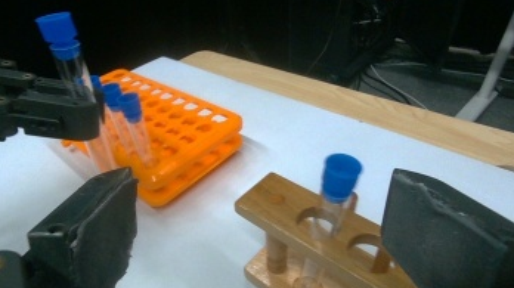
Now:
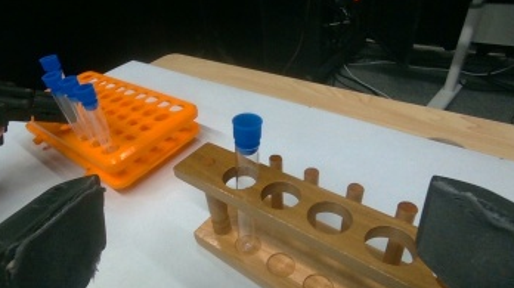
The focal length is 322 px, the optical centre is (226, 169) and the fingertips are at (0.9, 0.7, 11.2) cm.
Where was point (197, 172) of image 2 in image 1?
[264, 211]
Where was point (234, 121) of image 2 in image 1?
[326, 164]
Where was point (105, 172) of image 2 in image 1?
[144, 189]
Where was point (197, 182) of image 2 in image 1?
[265, 225]
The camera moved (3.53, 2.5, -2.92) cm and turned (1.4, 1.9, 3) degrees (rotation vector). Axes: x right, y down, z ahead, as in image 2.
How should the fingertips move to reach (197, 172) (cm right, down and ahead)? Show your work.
Same point in image 1: (264, 211)
Lens distortion: small
Corrected for the turn = (264, 211) rotated by (-1.4, -1.9, -3) degrees = (256, 217)
Shift in x = 256 − 197 = 59 px
Pixels from centre = 256 − 226 = 30 px
Depth = (focal length × move right − pixels from centre × move ahead) / shift = (322 × 3.53 − 30 × (-2.92)) / 59 = (1136.66 − (-87.6)) / 59 = 1224.26 / 59 = 20.8 cm
Right of the camera = (x − centre x) × depth / focal length = (197 − 226) × 20.8 / 322 = -1.9 cm
Down from the camera = (y − centre y) × depth / focal length = (172 − 169) × 20.8 / 322 = 0.2 cm
Offset = (right, down, depth) − fingertips = (-1.9, 0.2, 20.8) − (0.9, 0.7, 11.2) = (-2.8, -0.5, 9.6) cm
If I closed now, would that point be between the fingertips? no
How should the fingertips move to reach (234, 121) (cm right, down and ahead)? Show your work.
Same point in image 1: (326, 164)
Lens distortion: small
Corrected for the turn = (326, 164) rotated by (-1.4, -1.9, -3) degrees = (314, 167)
Shift in x = 314 − 234 = 80 px
Pixels from centre = 314 − 226 = 88 px
Depth = (focal length × move right − pixels from centre × move ahead) / shift = (322 × 3.53 − 88 × (-2.92)) / 80 = (1136.66 − (-256.96)) / 80 = 1393.62 / 80 = 17.4 cm
Right of the camera = (x − centre x) × depth / focal length = (234 − 226) × 17.4 / 322 = 0.4 cm
Down from the camera = (y − centre y) × depth / focal length = (121 − 169) × 17.4 / 322 = -2.6 cm
Offset = (right, down, depth) − fingertips = (0.4, -2.6, 17.4) − (0.9, 0.7, 11.2) = (-0.5, -3.3, 6.2) cm
If I closed now, would that point be between the fingertips? no
